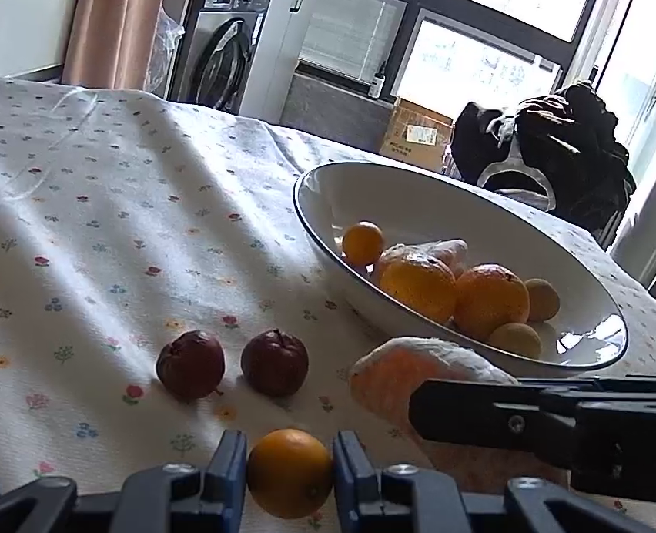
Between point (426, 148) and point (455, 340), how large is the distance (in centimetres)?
233.5

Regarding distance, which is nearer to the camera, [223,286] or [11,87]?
[223,286]

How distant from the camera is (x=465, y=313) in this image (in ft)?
0.934

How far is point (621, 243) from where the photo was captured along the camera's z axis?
1.282m

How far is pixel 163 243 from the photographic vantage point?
0.285 m

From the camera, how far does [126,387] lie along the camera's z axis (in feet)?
0.612

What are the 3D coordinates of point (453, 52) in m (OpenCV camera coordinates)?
(0.631, -1.071, 2.682)

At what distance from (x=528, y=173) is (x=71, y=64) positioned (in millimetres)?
1011

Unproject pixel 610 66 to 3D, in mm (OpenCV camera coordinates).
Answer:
(1092, -782, 1925)

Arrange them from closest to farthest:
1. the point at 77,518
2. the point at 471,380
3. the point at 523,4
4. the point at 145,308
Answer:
the point at 77,518 → the point at 471,380 → the point at 145,308 → the point at 523,4

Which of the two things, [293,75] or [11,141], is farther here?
[293,75]

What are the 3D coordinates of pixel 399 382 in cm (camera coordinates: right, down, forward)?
(2.3, 3.6, 17.8)

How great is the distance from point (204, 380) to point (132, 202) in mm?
157

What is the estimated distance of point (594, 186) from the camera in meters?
1.152

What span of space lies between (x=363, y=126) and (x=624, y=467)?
277.7 centimetres

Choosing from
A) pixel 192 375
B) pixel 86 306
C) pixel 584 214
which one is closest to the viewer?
pixel 192 375

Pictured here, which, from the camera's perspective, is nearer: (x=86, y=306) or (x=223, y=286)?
(x=86, y=306)

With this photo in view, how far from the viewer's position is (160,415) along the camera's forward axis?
182mm

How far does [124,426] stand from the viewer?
17.5 cm

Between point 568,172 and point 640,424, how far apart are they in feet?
3.896

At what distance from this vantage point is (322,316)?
0.268 m

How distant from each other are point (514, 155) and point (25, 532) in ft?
4.190

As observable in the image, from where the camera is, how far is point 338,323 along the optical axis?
26.8cm
